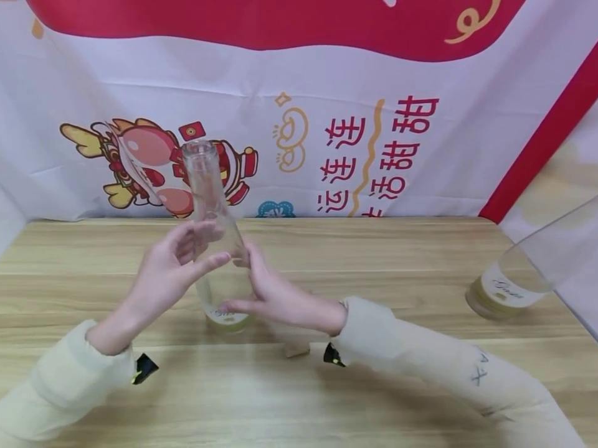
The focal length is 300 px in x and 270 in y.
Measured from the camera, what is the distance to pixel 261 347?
446mm

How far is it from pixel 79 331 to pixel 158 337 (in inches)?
7.70

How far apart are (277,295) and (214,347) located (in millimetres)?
189

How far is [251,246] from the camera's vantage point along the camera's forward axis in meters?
0.361

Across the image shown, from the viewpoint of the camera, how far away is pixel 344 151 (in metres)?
0.576

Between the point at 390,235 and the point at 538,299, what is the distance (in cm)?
25.9

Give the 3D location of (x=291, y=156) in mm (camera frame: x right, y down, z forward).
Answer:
(-16, -143, 573)

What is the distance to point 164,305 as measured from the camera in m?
0.272

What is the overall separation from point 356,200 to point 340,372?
1.237 ft

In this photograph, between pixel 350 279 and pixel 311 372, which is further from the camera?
pixel 350 279

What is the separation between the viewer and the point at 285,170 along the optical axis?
0.594 m

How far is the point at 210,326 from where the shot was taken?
0.456 meters

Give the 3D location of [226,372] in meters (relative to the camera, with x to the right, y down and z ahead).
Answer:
(-0.102, 0.230, 0.412)

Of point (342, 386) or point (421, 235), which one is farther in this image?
point (421, 235)

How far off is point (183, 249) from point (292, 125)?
0.322 meters

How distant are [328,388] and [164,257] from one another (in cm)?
30.5

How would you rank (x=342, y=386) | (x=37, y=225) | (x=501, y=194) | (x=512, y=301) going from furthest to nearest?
(x=501, y=194), (x=37, y=225), (x=512, y=301), (x=342, y=386)

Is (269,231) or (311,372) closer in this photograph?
(311,372)

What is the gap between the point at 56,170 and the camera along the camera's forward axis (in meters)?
0.528

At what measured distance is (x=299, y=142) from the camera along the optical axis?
1.814ft

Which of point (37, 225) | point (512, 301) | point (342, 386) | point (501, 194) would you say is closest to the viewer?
point (342, 386)

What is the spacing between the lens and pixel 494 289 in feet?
1.580

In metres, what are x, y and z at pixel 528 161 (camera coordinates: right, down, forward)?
(0.433, -0.132, 0.609)
